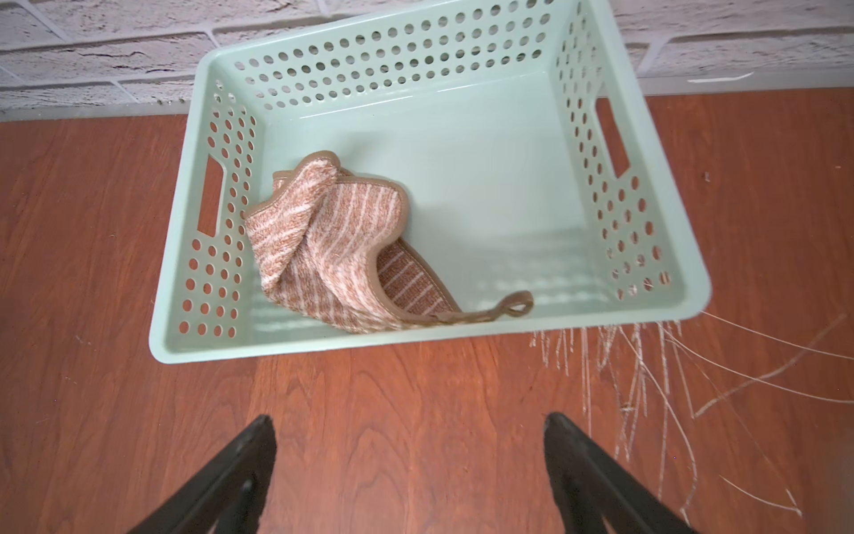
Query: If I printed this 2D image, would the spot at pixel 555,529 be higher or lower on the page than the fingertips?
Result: In the 2D image, the spot at pixel 555,529 appears lower than the fingertips.
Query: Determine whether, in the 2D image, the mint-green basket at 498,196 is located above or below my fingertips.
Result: In the 2D image, the mint-green basket at 498,196 is above the fingertips.
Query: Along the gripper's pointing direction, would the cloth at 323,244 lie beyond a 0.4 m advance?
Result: no
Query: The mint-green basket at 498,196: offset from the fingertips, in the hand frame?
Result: Should be 0.08 m right, 0.02 m up and 0.21 m forward.
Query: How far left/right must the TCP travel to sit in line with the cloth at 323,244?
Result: 0.08 m left, roughly.
